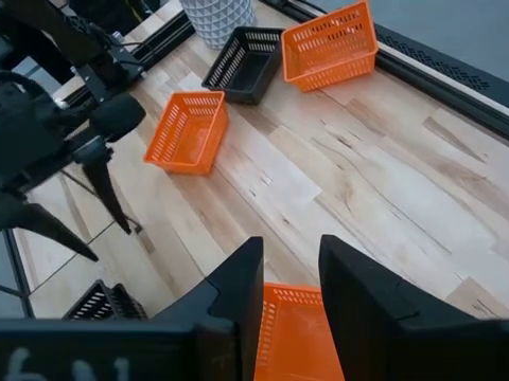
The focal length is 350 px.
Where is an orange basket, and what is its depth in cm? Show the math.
Location: (182, 149)
Edges: (160, 118), (220, 141)
Apparent span = sqrt((220 - 160)**2 + (141 - 118)**2) = 64 px
Real span ~ 12.2 cm
Distance from the camera = focal length * real span / apparent span = 350 * 12.2 / 64 = 66.7 cm
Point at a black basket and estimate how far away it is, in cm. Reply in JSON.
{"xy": [246, 65], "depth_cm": 70.8}
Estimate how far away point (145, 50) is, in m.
0.826
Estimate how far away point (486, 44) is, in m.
1.531
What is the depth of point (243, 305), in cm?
6.5
